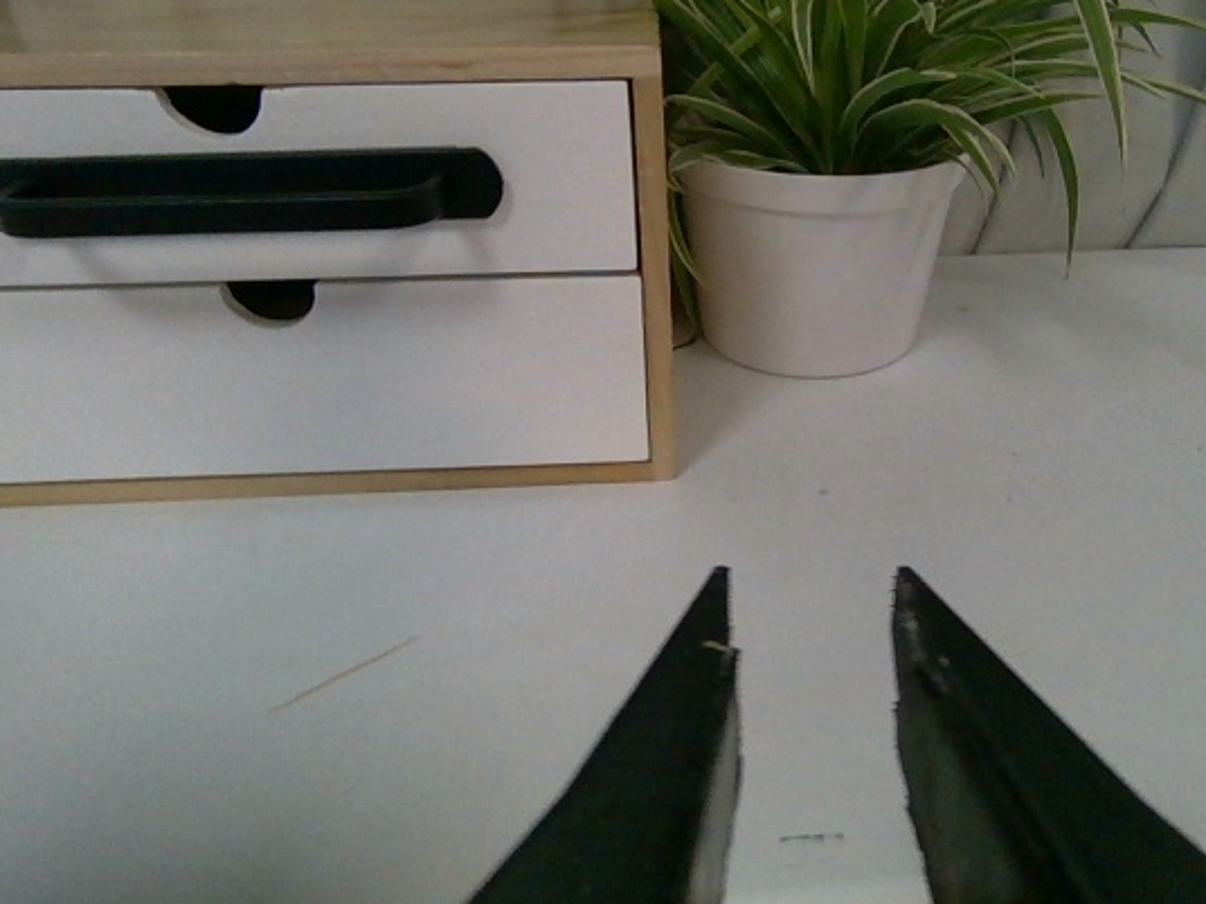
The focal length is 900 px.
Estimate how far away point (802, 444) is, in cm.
48.8
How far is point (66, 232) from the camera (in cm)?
33.7
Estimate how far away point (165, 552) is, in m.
0.416
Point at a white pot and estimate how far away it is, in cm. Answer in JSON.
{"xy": [815, 264], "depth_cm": 49.1}
